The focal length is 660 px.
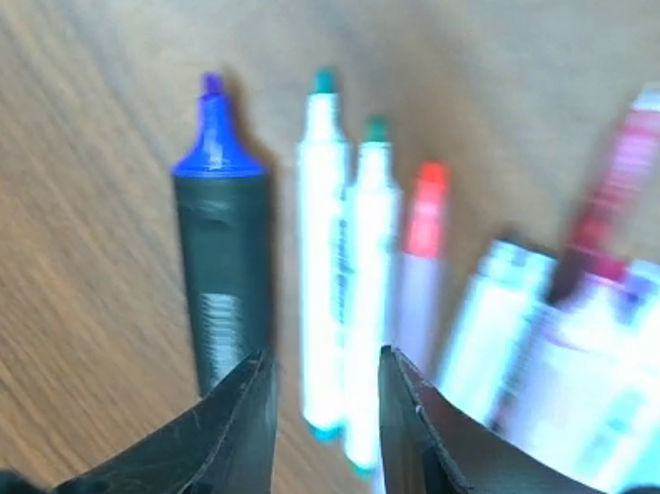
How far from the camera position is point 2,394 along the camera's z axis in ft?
0.757

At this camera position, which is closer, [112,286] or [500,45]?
[500,45]

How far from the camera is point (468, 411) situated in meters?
0.195

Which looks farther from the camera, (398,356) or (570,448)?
(570,448)

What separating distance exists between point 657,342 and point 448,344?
0.058m

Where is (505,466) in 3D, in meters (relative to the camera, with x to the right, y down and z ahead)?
(0.022, 0.027, 0.080)

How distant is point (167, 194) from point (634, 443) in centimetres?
15.6

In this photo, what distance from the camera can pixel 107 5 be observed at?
18.8cm

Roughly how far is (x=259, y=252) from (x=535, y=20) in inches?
3.80

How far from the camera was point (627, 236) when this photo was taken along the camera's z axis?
7.15 inches

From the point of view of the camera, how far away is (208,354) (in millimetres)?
198

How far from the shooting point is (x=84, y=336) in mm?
219

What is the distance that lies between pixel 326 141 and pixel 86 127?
7.4cm

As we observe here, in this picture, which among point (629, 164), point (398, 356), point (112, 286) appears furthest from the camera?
point (112, 286)

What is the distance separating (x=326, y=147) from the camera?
0.182m

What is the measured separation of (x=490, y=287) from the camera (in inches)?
7.29

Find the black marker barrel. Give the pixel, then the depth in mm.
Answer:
(221,282), 190 mm

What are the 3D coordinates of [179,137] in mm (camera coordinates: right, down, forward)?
(-44, -32, 195)
